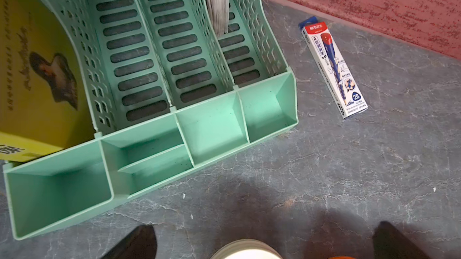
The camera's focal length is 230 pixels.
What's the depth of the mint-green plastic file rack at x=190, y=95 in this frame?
It's roughly 366 mm from the lens.

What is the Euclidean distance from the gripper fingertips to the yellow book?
Estimated at 232 mm.

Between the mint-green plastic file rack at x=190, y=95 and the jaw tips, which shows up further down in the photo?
The jaw tips are further down in the photo.

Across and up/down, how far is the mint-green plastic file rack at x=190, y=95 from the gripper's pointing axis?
Go 118 mm left and 64 mm down.

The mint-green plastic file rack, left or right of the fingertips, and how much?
That's 118 mm left.

